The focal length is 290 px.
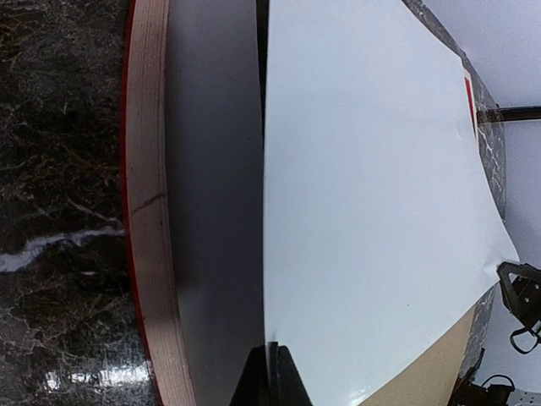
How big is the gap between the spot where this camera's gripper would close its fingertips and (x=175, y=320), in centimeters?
5.3

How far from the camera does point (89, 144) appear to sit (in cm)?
10.2

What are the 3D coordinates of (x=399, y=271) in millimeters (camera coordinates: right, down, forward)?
(109, 53, 210)

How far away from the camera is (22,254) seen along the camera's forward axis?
87 mm

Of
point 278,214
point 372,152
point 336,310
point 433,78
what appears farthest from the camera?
point 433,78

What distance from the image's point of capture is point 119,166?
11.0 centimetres

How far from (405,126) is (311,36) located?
114 millimetres

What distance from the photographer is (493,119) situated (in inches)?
19.71

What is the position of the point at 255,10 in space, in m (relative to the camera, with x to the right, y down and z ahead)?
(-0.004, -0.107, 0.137)

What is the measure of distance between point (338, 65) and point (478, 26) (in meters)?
0.402

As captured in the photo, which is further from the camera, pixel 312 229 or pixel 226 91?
pixel 312 229

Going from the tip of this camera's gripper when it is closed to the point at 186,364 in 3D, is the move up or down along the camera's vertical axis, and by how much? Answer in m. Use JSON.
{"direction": "down", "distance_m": 0.026}

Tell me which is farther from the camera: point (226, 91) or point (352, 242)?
point (352, 242)

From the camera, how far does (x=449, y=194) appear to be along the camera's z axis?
266 mm

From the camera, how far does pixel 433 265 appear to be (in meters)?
0.244

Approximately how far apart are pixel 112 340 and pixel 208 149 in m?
0.098

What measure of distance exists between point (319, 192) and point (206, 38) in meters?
0.103

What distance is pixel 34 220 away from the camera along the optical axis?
0.090 m

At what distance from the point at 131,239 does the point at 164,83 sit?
6.9 centimetres

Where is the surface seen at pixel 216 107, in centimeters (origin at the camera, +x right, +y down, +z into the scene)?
(-2.1, -4.4, 12.7)

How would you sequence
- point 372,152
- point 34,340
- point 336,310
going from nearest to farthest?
point 34,340 → point 336,310 → point 372,152

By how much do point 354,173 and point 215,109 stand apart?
0.100m

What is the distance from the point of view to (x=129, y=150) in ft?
0.362

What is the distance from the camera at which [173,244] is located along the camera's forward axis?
12.2 centimetres

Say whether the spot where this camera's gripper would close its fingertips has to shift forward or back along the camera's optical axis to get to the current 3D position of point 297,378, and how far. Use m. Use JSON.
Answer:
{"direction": "back", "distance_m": 0.021}

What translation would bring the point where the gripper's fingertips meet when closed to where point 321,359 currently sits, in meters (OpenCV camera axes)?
(0.035, 0.046, 0.074)

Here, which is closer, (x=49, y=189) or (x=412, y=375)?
(x=49, y=189)
